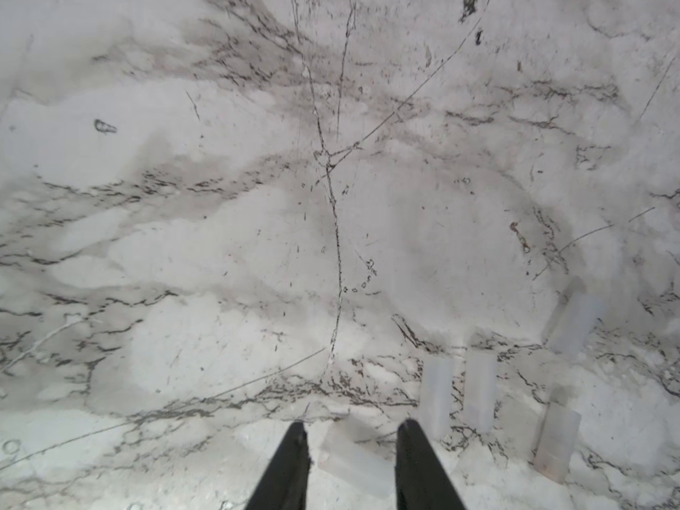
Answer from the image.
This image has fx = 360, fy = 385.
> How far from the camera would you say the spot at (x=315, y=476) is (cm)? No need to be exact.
~17cm
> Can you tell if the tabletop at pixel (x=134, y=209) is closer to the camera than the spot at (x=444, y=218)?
yes
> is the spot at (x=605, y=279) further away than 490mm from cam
no
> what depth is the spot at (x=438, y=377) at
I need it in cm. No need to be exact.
~19cm
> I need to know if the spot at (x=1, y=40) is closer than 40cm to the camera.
yes
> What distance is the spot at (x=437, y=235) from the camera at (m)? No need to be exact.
~0.19m
